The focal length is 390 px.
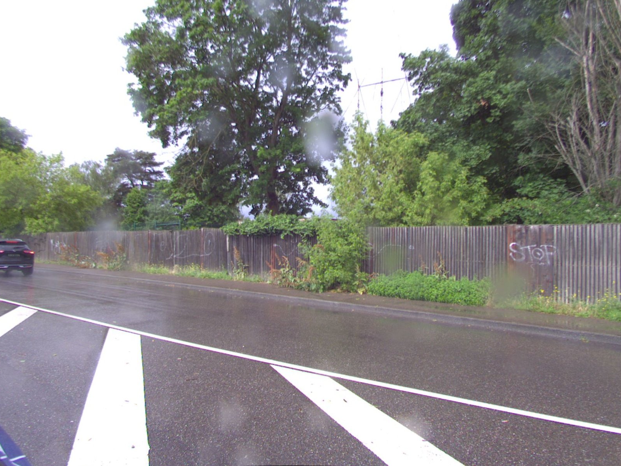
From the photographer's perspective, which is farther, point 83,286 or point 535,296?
point 83,286

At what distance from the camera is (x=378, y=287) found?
1140 centimetres

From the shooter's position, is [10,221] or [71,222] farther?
[71,222]

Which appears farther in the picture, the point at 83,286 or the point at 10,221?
the point at 10,221

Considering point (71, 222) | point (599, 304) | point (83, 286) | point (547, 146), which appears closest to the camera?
point (599, 304)

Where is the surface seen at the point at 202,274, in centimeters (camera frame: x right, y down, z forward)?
(-454, 169, 1609)

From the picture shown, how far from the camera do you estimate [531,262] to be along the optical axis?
32.7ft

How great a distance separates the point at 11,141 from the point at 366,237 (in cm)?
3823

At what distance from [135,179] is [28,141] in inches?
1665

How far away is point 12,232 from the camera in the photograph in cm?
2907

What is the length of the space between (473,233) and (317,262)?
14.8ft

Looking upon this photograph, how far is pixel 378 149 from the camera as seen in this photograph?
1489 centimetres

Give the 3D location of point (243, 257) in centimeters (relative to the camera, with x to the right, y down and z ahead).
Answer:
(-268, 96, 1538)

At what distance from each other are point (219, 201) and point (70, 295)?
1649 centimetres

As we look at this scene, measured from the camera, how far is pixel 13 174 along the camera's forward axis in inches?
1023

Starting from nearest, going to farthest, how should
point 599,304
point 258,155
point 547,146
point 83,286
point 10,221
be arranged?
point 599,304, point 547,146, point 83,286, point 258,155, point 10,221

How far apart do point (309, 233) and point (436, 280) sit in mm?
4560

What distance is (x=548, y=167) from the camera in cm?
1246

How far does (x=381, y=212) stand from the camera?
45.1ft

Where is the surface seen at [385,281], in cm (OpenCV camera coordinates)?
(217, 136, 1131)

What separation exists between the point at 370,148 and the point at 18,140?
117ft

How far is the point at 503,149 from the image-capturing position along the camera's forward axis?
16851 mm

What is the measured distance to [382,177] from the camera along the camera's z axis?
14354 mm
